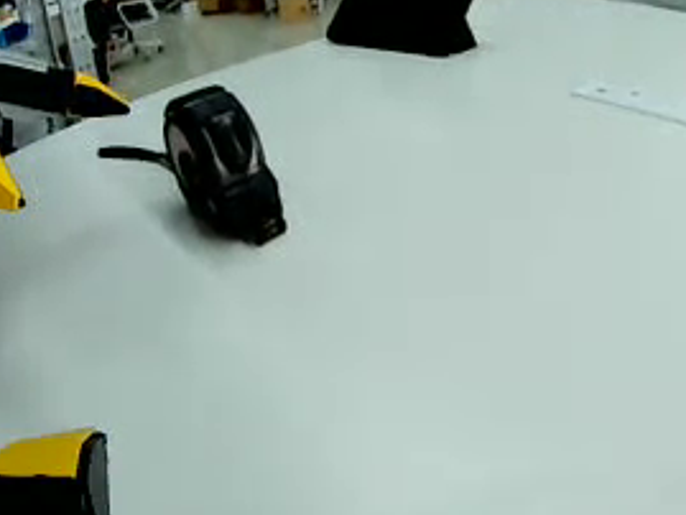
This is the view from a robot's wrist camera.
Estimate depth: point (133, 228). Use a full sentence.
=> In camera coordinates, point (133, 228) has a depth of 0.398m.
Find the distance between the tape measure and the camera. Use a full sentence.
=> From the lens, the tape measure is about 0.330m away.
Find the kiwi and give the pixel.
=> No kiwi in view, so I can't say.
